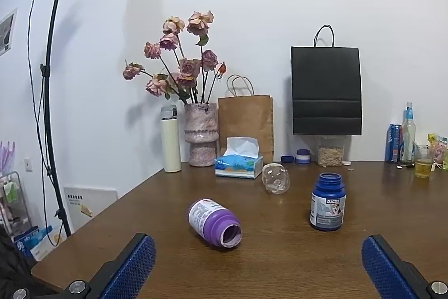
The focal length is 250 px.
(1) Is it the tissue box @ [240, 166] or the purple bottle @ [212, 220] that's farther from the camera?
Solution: The tissue box is farther.
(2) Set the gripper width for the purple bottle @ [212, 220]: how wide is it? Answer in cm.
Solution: Around 6.0 centimetres across.
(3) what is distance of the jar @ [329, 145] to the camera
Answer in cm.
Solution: Estimated at 88.3 centimetres.
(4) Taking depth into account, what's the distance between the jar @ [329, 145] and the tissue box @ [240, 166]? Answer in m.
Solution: My estimate is 0.357 metres.
